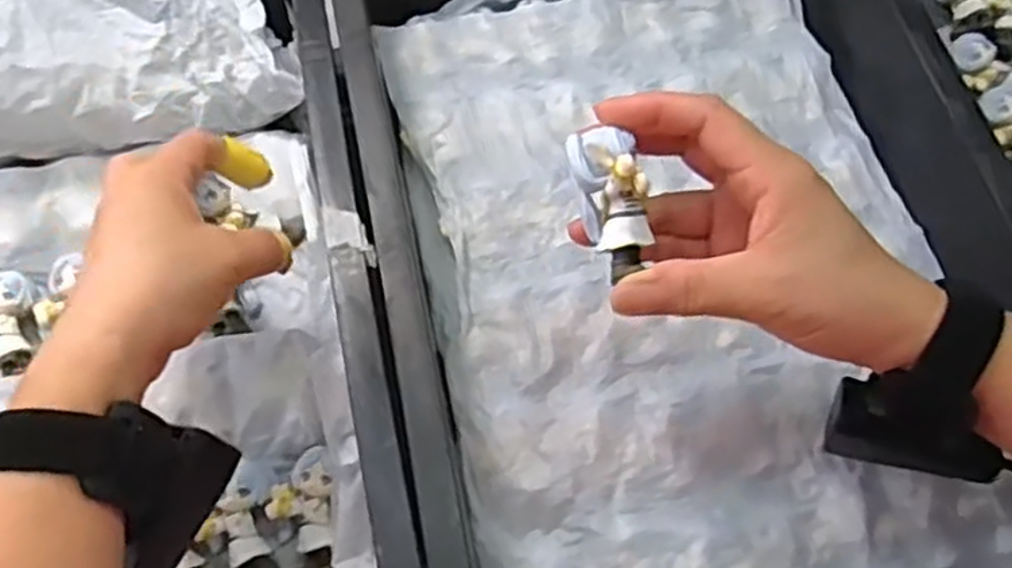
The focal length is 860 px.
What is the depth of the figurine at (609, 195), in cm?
33.1
